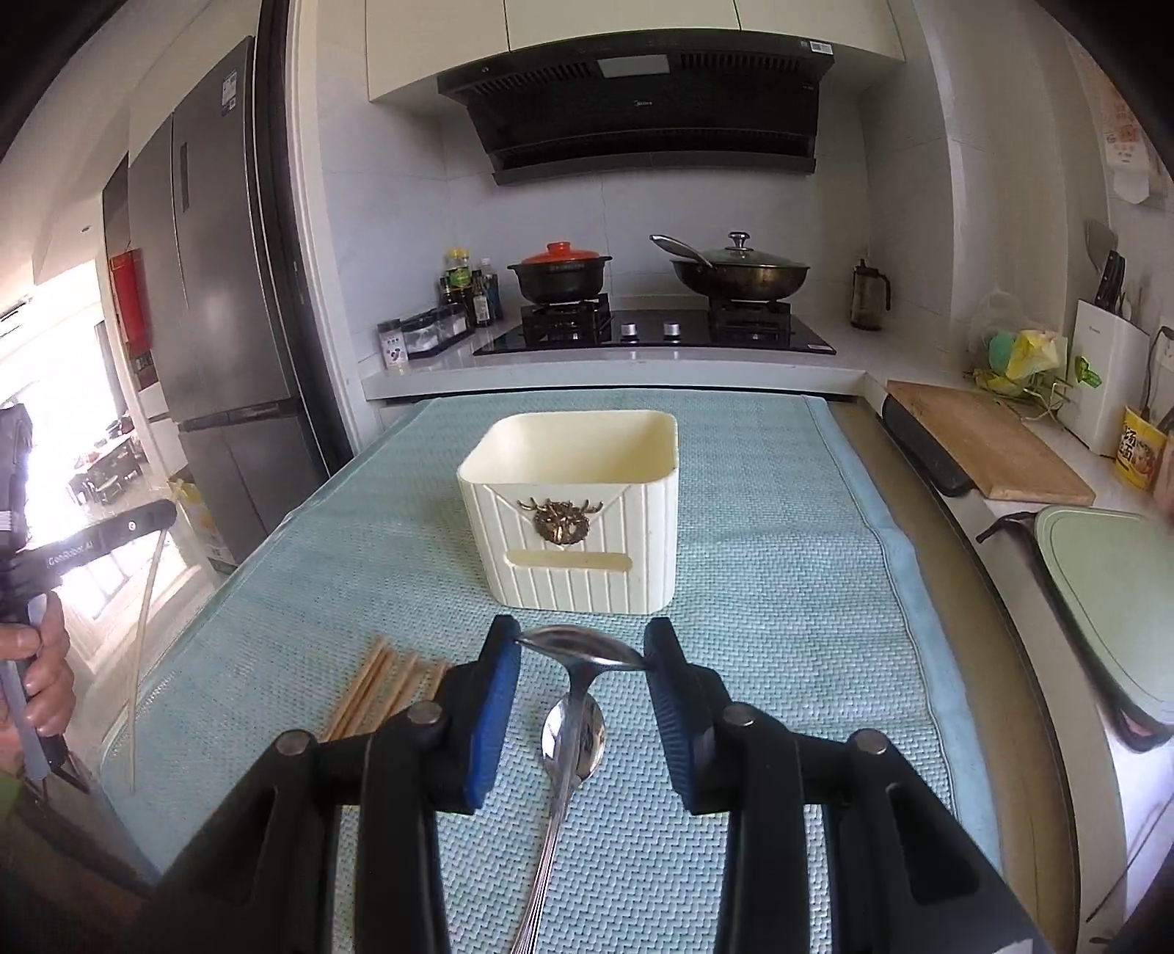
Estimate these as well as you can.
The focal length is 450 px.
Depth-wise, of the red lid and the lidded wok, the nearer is the lidded wok.
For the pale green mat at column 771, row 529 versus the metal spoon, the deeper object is the pale green mat.
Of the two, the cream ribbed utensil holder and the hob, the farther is the hob.
